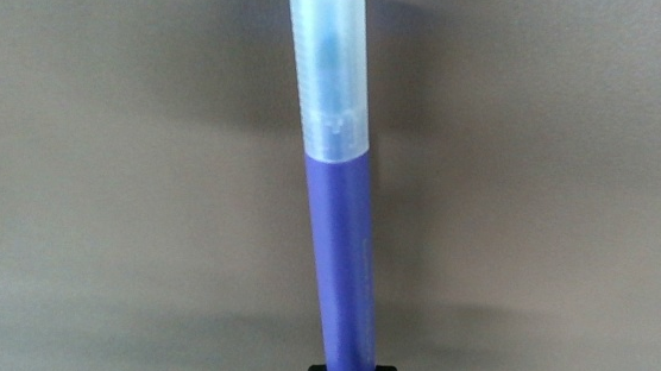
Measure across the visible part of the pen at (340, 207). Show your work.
Physical size ≈ 1.3 cm
Endpoints: (311, 208), (370, 206)
Apparent size = √((370 - 311)² + (208 - 206)²) = 59 px
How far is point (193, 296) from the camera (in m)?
0.14
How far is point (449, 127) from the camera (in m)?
0.11
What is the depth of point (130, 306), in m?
0.14
